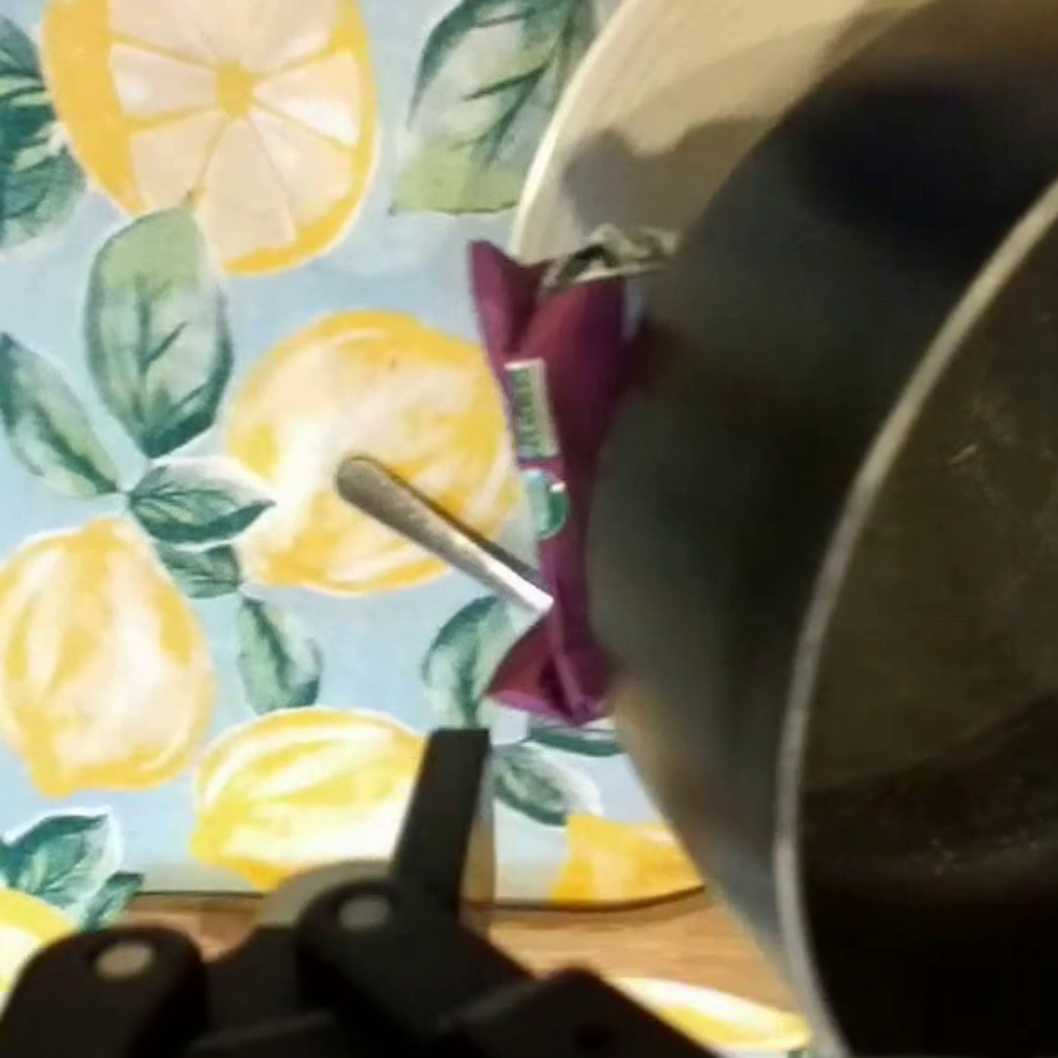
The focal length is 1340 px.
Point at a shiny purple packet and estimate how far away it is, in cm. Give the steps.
Location: (554, 323)
Edge pixels: (551, 264), (551, 719)
Size in the image = 719 - 264 = 455 px
Actual size ≈ 7.8 cm
Depth = focal length · actual size / size in the image = 1340 · 7.8 / 455 = 23.0 cm
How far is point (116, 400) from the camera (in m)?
0.33
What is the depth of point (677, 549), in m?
0.18
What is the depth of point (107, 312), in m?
0.32
